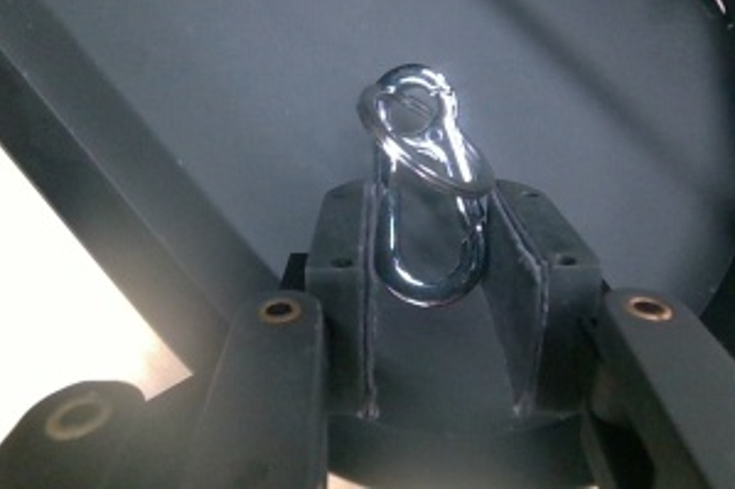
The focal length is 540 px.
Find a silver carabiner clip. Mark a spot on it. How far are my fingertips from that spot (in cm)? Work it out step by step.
Where the fingertips would meet: at (424, 224), depth ≈ 11.2 cm
Silver carabiner clip: at (431, 148), depth ≈ 10.7 cm
Forward = object depth − fingertip depth = 10.7 − 11.2 = -0.5 cm
Right of the fingertips ≈ 0.1 cm
Down from the fingertips ≈ -1.6 cm
Straight-line distance = √(forward² + right² + down²) = √((-0.5)² + 0.1² + (-1.6)²) = 1.7 cm
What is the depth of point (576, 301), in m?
0.075
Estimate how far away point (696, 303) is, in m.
0.133
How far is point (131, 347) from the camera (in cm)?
13.8
